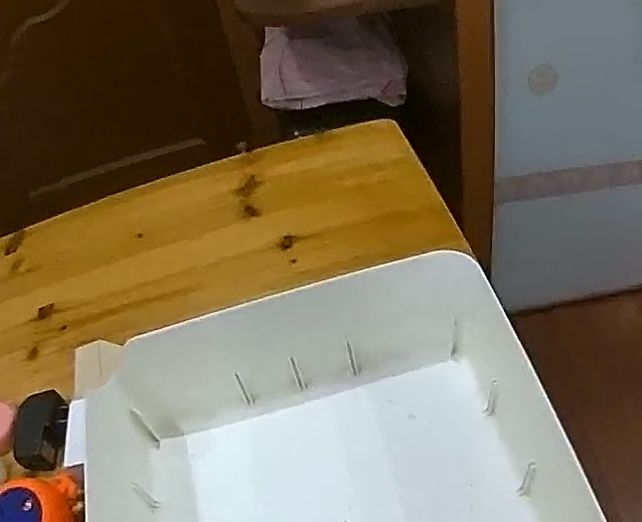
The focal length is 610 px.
What's the camera depth reading for the spot at (552, 488)? Report lengths in centimetres. Reply in plain English. Answer: It's roughly 28.3 cm from the lens.
What's the camera depth reading for the spot at (512, 272)? Report lengths in centimetres. Reply in plain English. Answer: It's roughly 116.5 cm from the lens.
What's the camera depth reading for the spot at (126, 385)? Report lengths in centimetres. Reply in plain English. Answer: It's roughly 37.6 cm from the lens.
What's the camera depth reading for the spot at (206, 95)? Report lengths in centimetres. Reply in plain English. Answer: It's roughly 151.5 cm from the lens.
What's the camera depth reading for the spot at (190, 14)? Report lengths in centimetres. Reply in plain English. Answer: It's roughly 136.0 cm from the lens.
What's the camera depth reading for the spot at (595, 346)? Report lengths in centimetres. Reply in plain English. Answer: It's roughly 116.2 cm from the lens.
